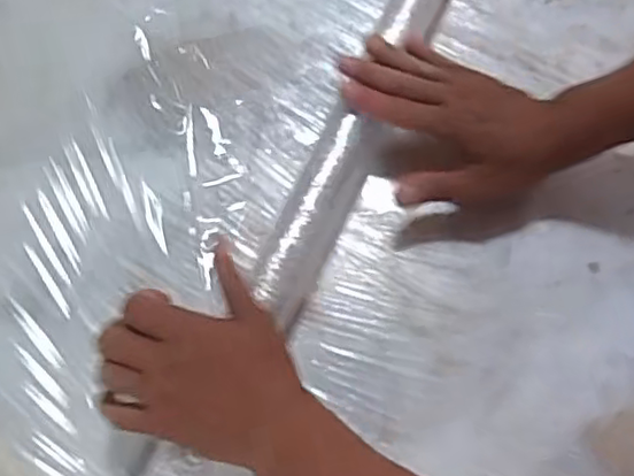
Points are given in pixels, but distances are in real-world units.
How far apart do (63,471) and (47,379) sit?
0.07 metres

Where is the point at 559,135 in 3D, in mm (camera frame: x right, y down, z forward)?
(185, -79, 550)

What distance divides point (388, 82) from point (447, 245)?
14.1cm

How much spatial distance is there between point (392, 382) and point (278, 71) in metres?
0.29

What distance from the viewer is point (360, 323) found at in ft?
1.92

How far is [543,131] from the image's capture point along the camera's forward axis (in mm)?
552

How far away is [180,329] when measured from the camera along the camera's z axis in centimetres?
50.5

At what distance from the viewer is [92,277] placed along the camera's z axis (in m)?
0.60

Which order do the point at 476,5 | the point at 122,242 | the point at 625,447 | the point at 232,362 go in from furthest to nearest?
the point at 476,5
the point at 122,242
the point at 625,447
the point at 232,362

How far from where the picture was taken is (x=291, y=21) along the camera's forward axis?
0.68 metres

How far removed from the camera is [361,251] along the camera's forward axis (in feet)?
1.97

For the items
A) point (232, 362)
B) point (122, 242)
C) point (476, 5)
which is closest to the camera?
point (232, 362)

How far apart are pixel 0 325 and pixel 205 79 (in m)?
0.27

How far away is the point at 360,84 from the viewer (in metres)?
0.58

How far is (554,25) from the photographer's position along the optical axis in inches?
26.31

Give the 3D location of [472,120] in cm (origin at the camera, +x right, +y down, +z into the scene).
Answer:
(12.2, -9.3, 56.6)

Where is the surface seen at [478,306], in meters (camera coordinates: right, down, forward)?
(0.129, 0.053, 0.586)

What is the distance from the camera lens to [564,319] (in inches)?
22.86

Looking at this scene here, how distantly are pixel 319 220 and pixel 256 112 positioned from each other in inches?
5.36

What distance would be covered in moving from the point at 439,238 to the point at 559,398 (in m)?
0.15

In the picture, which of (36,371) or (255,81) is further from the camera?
(255,81)

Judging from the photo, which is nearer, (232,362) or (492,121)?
(232,362)

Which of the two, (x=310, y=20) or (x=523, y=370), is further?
(x=310, y=20)
